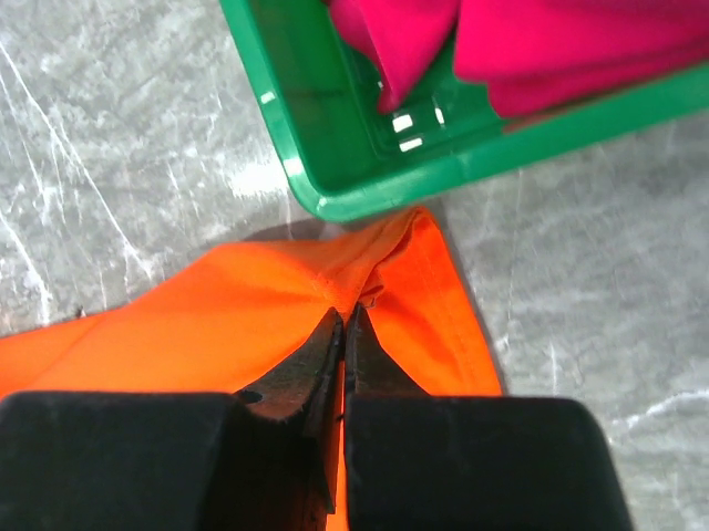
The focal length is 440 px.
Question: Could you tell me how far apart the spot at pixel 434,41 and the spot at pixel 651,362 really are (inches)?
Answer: About 6.7 in, straight-line.

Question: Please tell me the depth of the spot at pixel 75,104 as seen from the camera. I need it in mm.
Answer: 267 mm from the camera.

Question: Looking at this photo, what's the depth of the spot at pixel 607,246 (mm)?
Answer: 189 mm.

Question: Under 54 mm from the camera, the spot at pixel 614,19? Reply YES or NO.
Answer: NO

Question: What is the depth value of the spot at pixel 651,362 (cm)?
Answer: Its depth is about 19.9 cm.

